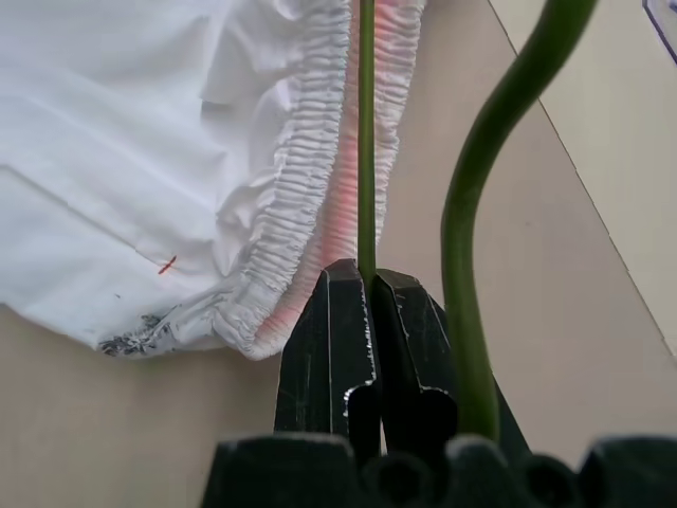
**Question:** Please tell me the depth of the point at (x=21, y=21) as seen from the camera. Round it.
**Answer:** 17 cm

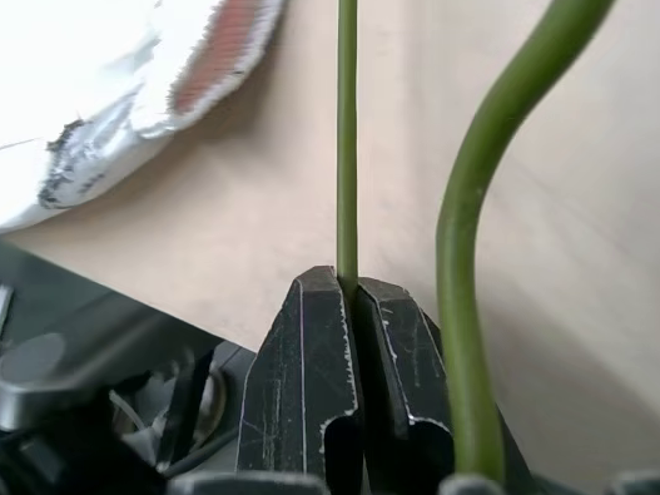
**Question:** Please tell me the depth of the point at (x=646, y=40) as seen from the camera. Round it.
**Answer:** 10 cm

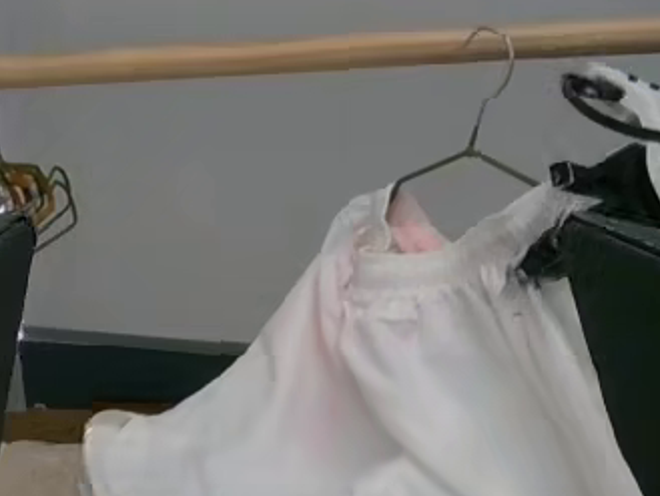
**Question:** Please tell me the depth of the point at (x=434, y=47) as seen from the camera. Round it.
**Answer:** 64 cm

